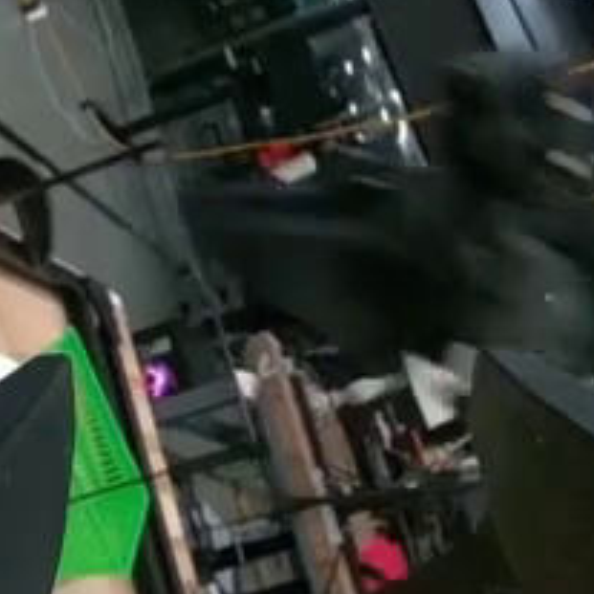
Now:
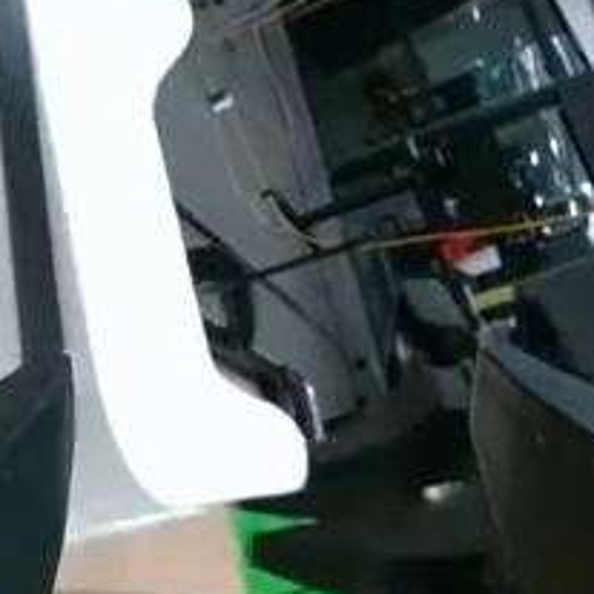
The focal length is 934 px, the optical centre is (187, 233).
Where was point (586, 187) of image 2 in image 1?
[395, 95]
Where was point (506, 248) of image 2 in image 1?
[321, 155]
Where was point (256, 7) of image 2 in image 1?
out of view
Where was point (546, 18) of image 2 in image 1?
out of view
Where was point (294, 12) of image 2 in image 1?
out of view
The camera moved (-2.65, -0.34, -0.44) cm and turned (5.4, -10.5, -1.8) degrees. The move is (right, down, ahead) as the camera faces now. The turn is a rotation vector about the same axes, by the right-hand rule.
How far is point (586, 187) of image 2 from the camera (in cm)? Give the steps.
Same point in image 1: (395, 95)
Lens distortion: small
With the camera's turn undone = (395, 95) rotated by (-5.4, 10.5, 1.8) degrees = (585, 188)
Disparity in x = 585 − 586 = -1 px, too small to triangulate
Depth ≈ 454.3 cm
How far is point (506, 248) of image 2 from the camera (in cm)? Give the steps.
Same point in image 1: (321, 155)
Lens distortion: small
With the camera's turn undone = (321, 155) rotated by (-5.4, 10.5, 1.8) degrees = (503, 249)
Disparity in x = 503 − 506 = -3 px, too small to triangulate
Depth ≈ 463.2 cm
